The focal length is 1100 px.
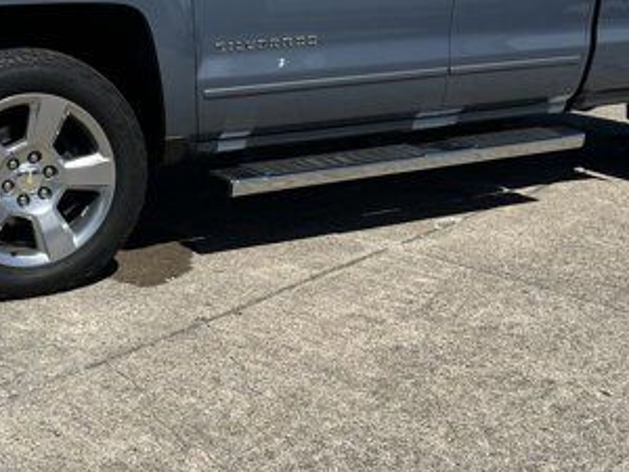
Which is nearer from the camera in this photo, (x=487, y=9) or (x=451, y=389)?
(x=451, y=389)

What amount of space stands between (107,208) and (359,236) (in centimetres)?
132

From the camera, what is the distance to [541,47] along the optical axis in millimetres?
4974

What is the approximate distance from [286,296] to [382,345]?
523 mm

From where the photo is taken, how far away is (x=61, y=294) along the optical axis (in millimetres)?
3853

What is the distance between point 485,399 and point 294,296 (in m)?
0.97

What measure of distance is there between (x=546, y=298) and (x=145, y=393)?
65.4 inches

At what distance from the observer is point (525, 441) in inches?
117

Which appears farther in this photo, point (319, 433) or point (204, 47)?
point (204, 47)

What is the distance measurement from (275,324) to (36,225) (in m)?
0.89

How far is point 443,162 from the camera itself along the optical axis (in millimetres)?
4671

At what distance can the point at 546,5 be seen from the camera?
4.92 m

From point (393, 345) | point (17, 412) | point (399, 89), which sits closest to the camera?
point (17, 412)

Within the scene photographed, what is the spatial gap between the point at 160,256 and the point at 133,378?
1.21m

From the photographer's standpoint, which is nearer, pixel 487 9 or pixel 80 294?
pixel 80 294

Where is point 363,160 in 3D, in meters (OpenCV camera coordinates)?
(0.20, -0.30, 4.44)

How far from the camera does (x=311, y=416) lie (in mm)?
3041

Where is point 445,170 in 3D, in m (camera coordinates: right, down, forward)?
(0.72, -0.36, 6.15)

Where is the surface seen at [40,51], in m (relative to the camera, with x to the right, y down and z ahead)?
(-0.93, -0.62, 3.67)

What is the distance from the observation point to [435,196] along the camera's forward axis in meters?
5.57

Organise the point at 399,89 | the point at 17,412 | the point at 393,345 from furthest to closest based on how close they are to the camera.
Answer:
the point at 399,89 > the point at 393,345 > the point at 17,412

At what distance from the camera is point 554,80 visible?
512 centimetres

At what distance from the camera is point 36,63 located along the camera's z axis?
142 inches
